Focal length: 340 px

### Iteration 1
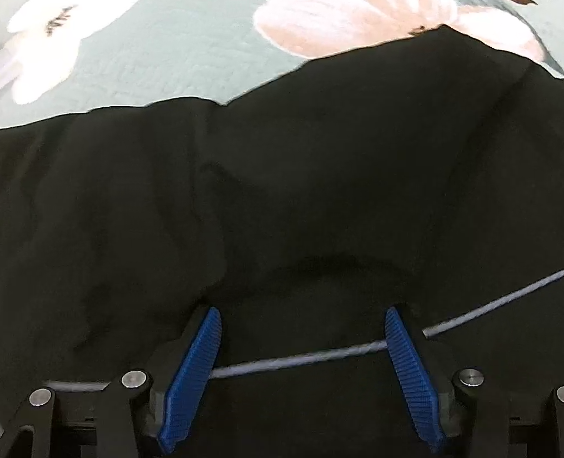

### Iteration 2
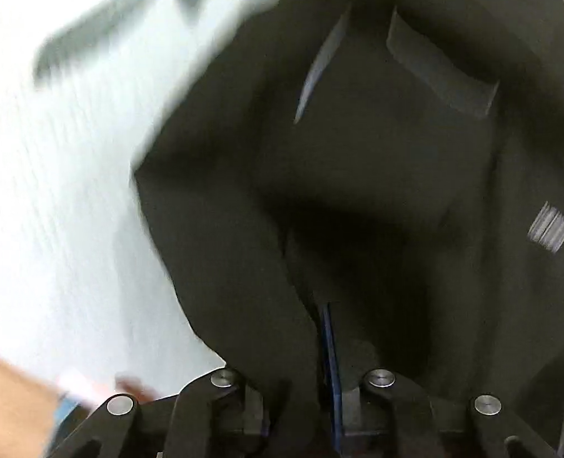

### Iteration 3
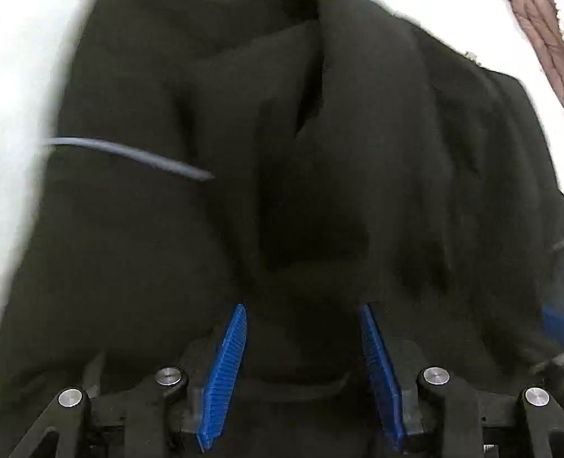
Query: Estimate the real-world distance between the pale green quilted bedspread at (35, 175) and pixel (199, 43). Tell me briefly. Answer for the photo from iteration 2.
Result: That's roughly 15.5 cm.
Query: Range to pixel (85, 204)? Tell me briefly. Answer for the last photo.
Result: It's about 14.0 cm away.
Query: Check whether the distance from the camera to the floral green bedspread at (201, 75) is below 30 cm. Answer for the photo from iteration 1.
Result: yes
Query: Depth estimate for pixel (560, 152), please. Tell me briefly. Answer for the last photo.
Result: 44.5 cm.
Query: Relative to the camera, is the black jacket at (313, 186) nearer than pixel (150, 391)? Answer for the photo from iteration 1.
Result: no
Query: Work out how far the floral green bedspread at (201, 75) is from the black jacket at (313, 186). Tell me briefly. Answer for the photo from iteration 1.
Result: My estimate is 11.4 cm.
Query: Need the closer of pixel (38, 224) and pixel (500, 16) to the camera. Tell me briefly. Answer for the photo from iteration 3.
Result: Pixel (38, 224) is closer.
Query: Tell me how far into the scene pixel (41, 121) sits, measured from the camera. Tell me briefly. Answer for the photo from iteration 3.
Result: Maybe 16.8 cm.
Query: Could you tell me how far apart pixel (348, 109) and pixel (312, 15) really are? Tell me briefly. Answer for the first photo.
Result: It's about 11.6 cm.
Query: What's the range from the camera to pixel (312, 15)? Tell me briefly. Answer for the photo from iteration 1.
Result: It's 20.0 cm away.
